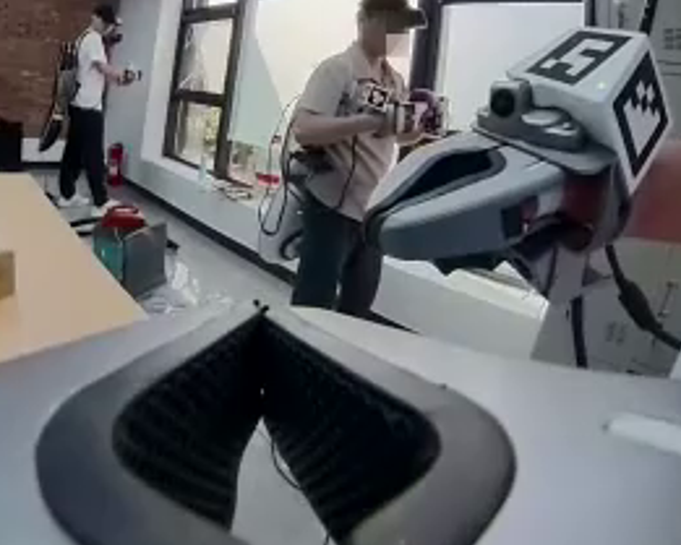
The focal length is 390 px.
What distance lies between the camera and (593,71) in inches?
7.29

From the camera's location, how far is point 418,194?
23.2cm

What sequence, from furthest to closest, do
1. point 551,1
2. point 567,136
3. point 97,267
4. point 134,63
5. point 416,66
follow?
point 134,63
point 416,66
point 551,1
point 97,267
point 567,136

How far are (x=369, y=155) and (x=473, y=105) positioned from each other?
1.058 metres

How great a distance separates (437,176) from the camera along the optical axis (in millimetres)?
239

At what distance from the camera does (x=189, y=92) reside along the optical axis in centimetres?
329.7

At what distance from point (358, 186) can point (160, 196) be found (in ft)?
8.722

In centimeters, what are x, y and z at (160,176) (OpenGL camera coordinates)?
(-164.2, 81.3, -329.5)

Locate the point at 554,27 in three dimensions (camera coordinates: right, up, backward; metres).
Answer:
(1.141, 1.106, -1.646)

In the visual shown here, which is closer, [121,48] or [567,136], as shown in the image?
[567,136]

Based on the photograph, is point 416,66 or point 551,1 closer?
point 551,1

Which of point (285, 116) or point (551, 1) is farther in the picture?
point (285, 116)

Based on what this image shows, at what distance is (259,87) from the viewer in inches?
110.11

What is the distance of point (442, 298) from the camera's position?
2080 millimetres

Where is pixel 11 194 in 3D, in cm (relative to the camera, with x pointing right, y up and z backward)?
(-93.9, 15.4, -89.0)

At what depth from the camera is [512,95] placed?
0.216 metres

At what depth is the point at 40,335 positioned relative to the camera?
0.490m

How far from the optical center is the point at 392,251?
0.661 feet

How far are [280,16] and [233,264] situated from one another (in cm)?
191.6

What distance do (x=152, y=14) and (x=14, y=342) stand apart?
150.75 inches

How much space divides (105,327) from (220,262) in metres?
2.151

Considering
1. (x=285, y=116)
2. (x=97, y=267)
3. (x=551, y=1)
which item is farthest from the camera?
(x=285, y=116)

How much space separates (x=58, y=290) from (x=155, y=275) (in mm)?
1465
